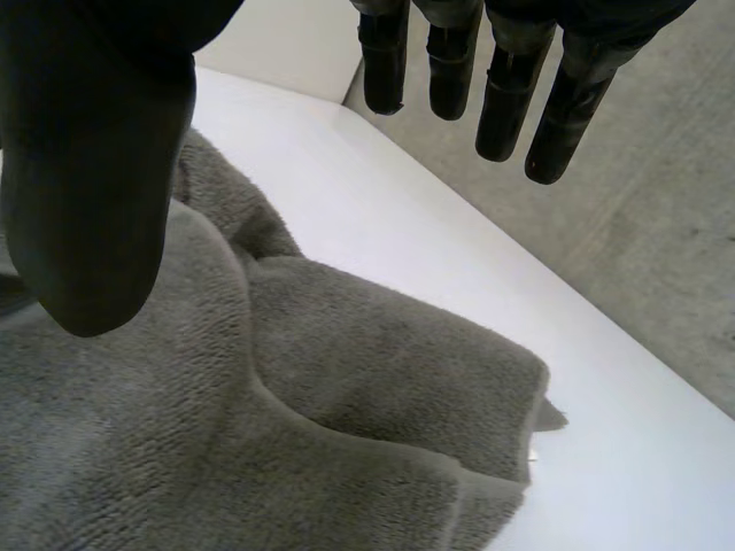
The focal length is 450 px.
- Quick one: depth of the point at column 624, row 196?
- 61.4 cm
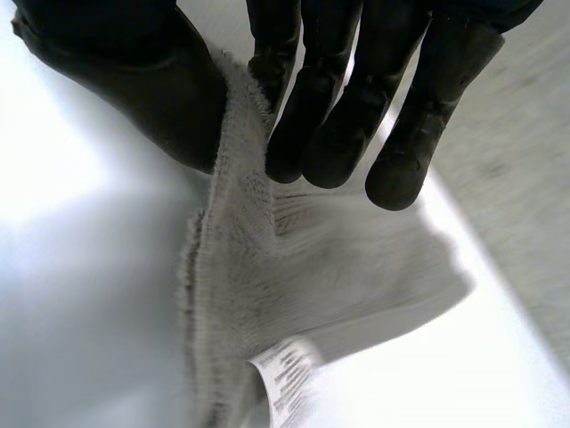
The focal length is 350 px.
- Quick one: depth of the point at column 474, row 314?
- 40.9 cm
